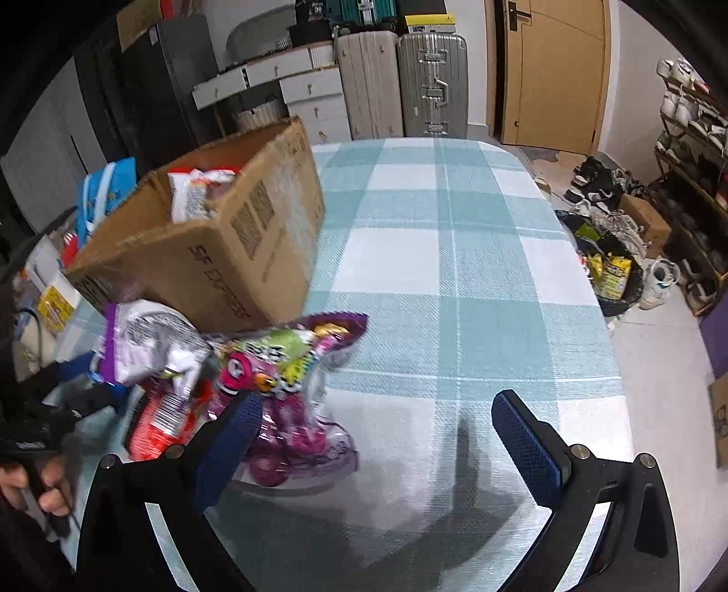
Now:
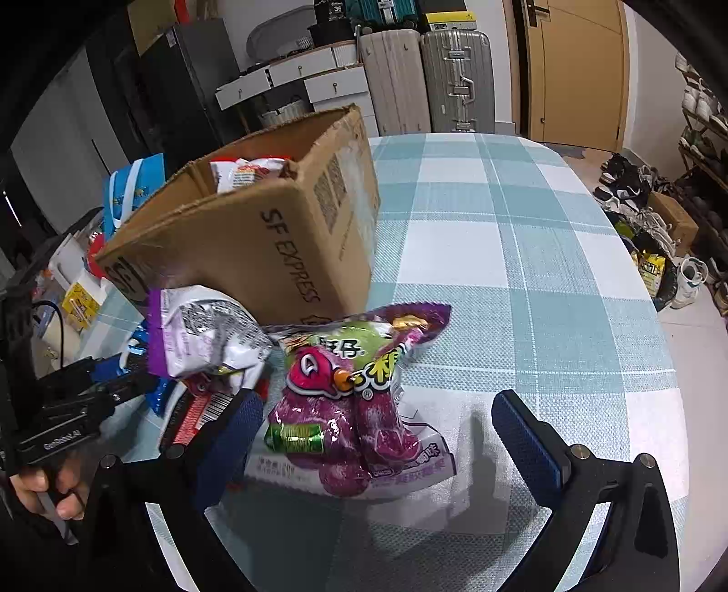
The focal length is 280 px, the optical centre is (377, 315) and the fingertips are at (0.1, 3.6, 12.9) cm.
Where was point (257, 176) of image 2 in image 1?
[209, 189]
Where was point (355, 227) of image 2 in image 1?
[287, 243]
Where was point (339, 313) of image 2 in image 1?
[266, 323]
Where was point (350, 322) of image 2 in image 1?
[276, 330]
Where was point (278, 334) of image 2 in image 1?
[214, 341]
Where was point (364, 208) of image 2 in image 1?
[300, 222]
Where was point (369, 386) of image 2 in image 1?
[282, 388]
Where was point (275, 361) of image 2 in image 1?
[214, 363]
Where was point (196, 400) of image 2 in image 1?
[151, 399]
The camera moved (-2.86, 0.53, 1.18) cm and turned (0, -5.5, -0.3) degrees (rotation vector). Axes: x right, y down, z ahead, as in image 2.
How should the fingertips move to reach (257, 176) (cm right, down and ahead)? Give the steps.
Same point in image 1: (209, 189)
Lens distortion: too large to triangulate
Estimated depth ≈ 20.9 cm
Right of the camera ≈ -10.6 cm
Down from the camera ≈ -12.3 cm
From the fingertips = (right, down, depth) − fingertips = (-10.6, -12.3, 20.9) − (0.1, 3.6, 12.9) = (-10.7, -15.9, 8.0) cm
If I closed now, would that point be between the fingertips? no
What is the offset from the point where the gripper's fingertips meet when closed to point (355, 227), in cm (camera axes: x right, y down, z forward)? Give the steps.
Same point in image 1: (287, 243)
Lens distortion: too large to triangulate
Estimated depth ≈ 16.1 cm
Right of the camera = (x − centre x) × depth / focal length = (355 − 377) × 16.1 / 280 = -1.3 cm
Down from the camera = (y − centre y) × depth / focal length = (227 − 315) × 16.1 / 280 = -5.1 cm
From the fingertips = (right, down, depth) − fingertips = (-1.3, -5.1, 16.1) − (0.1, 3.6, 12.9) = (-1.4, -8.7, 3.2) cm
If I closed now, would that point be between the fingertips? no
